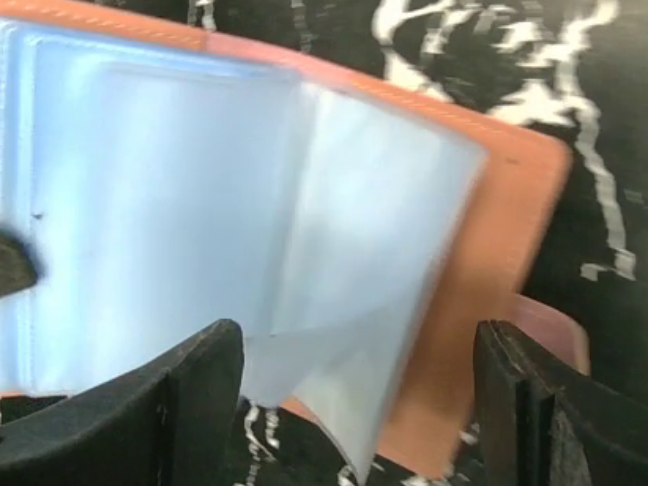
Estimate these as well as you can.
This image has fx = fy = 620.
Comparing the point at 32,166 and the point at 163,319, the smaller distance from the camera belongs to the point at 32,166.
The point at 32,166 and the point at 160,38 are 4.1cm apart.
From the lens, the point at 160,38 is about 14.9cm away.
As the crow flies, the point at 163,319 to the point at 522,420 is 10.3cm.
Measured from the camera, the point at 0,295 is 15.4cm away.
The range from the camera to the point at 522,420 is 10.0cm.
